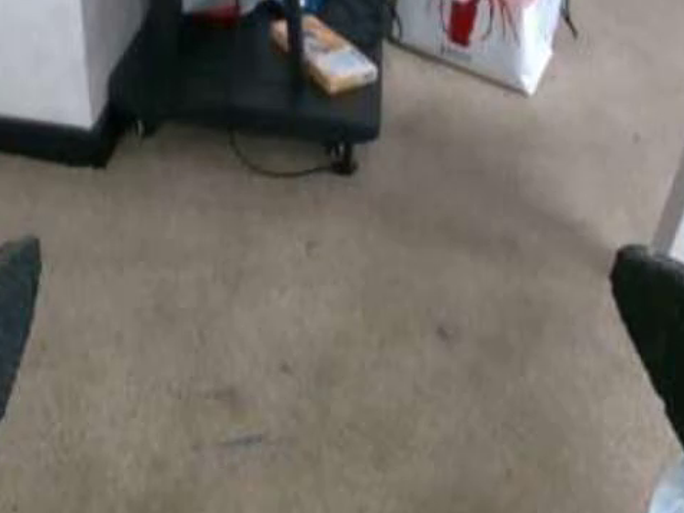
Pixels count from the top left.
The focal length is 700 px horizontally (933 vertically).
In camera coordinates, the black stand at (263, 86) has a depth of 107.4 cm.
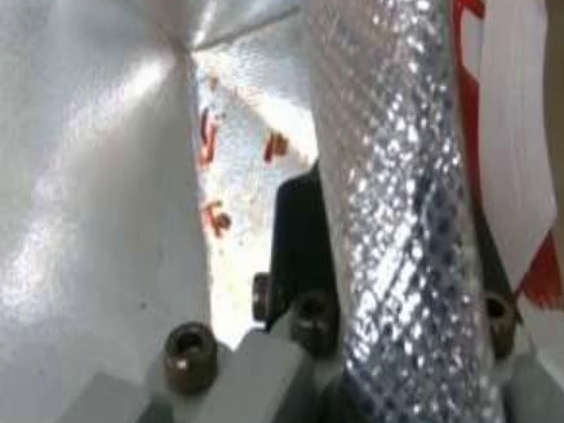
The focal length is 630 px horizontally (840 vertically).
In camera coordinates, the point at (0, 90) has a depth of 25.2 cm.
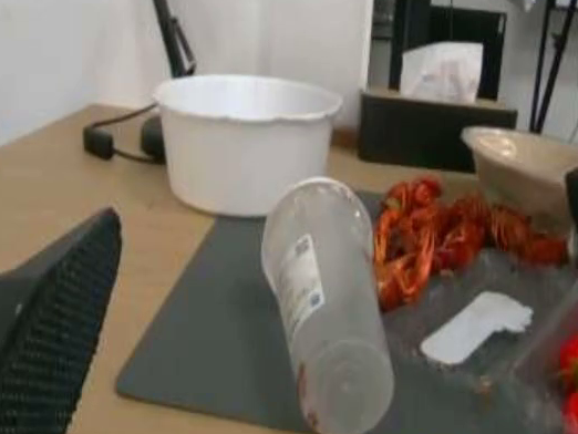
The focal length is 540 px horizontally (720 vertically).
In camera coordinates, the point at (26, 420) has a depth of 8.5 cm.
